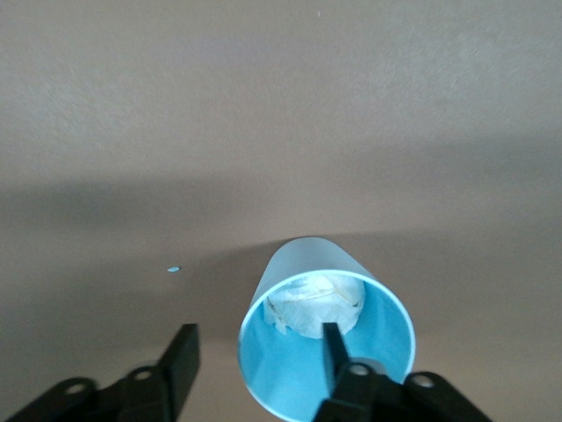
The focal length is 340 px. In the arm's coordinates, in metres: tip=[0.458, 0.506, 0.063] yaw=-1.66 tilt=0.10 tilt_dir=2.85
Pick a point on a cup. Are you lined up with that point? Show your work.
Cup: at (282, 365)
Spot straight below the gripper: (265, 298)
Offset right in the image: about 0.010 m
Offset up in the image: about -0.025 m
Image right, in the arm's axes = (cos(yaw), sin(yaw)) = (cos(-1.66), sin(-1.66)) = (-0.089, -0.996)
Image up, in the arm's axes = (-sin(yaw), cos(yaw)) = (0.996, -0.089)
Move = offset right * image right + offset up * image up = 0.010 * (-0.089, -0.996) + (-0.025) * (0.996, -0.089) = (-0.026, -0.008) m
Target = tip + move = (0.458, 0.506) + (-0.026, -0.008) = (0.432, 0.498) m
Length of the move = sqrt((-0.026)^2 + (-0.008)^2) = 0.027 m
Lined up (within 0.02 m)? 0.027 >= 0.02, so no
